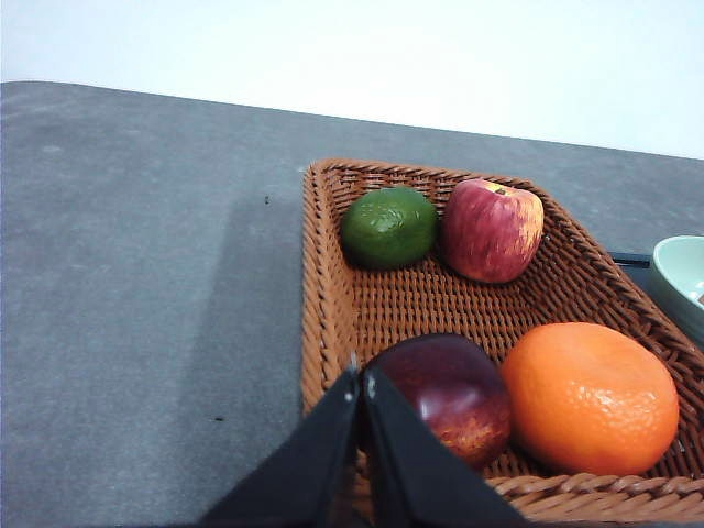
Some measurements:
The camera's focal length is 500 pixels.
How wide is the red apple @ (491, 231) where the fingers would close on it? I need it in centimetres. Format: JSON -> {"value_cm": 7}
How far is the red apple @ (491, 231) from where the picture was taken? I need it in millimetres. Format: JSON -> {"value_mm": 335}
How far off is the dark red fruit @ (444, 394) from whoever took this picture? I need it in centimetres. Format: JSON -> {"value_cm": 20}
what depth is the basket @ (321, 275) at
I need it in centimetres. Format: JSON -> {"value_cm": 26}
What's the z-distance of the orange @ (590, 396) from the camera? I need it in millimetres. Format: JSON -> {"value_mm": 209}
